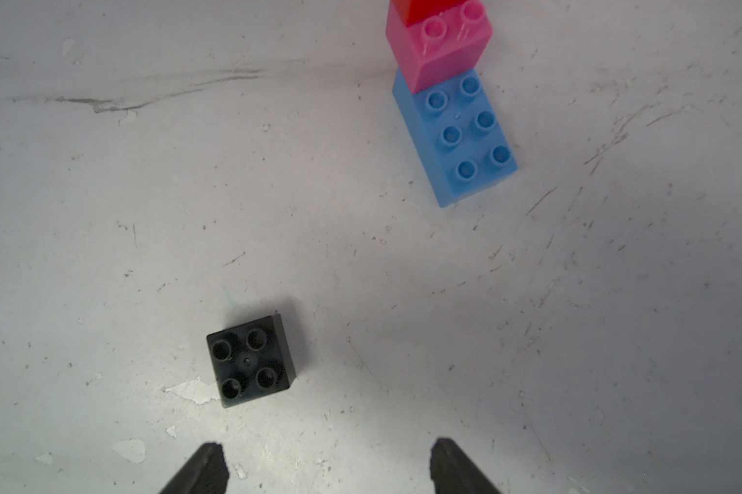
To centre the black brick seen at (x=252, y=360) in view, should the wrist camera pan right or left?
left
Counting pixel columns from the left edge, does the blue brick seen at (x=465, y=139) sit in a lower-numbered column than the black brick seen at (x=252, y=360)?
no
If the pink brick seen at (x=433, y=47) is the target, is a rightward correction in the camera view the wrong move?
no
